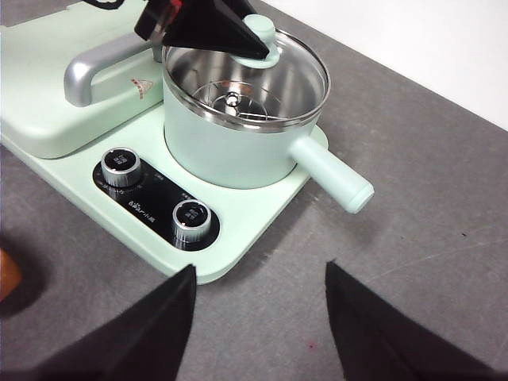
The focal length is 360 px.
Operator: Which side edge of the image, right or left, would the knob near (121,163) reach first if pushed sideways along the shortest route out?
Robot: left
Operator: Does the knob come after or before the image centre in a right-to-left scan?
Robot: after
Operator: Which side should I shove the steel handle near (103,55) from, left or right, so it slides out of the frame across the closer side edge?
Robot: right
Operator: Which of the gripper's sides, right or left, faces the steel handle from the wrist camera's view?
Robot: left
